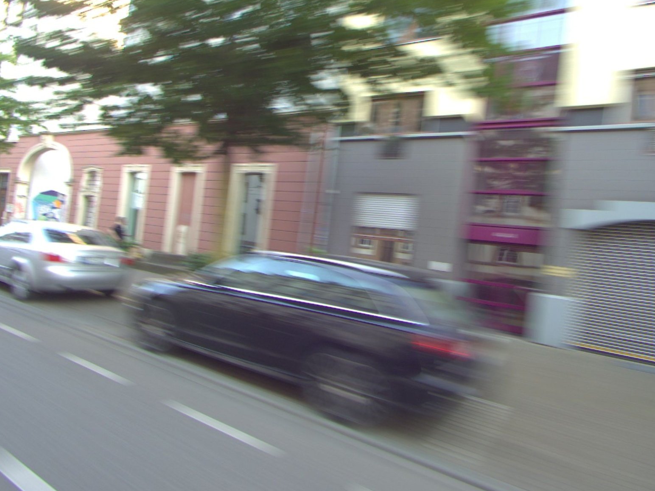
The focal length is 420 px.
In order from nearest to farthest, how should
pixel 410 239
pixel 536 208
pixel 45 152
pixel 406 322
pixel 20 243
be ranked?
pixel 406 322
pixel 20 243
pixel 410 239
pixel 536 208
pixel 45 152

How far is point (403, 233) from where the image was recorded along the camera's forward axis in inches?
447

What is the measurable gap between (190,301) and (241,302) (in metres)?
0.85

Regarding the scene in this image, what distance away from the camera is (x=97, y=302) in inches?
328

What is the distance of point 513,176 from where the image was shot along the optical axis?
33.1 feet

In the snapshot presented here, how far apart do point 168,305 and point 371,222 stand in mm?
7211

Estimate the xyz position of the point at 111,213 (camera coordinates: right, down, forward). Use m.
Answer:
(-9.19, -1.30, 18.23)

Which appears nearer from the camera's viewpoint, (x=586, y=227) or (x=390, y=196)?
(x=586, y=227)

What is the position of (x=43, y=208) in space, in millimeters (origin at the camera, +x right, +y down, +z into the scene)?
(-16240, -1992, 24564)

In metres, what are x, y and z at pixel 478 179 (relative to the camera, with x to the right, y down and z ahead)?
(4.24, -1.78, 11.62)

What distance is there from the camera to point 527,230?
9.76 m

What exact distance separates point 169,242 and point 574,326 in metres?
13.5

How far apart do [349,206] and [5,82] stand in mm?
7752

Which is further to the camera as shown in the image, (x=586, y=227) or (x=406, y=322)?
(x=586, y=227)

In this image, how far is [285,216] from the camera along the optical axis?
13.0 m

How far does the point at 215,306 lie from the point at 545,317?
24.0 ft

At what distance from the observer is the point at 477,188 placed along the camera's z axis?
38.2ft

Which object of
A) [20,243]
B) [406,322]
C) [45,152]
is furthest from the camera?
[45,152]

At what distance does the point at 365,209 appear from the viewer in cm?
1165

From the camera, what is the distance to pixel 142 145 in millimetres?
10361

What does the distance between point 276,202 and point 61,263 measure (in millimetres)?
6776

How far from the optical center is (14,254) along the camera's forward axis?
787 centimetres
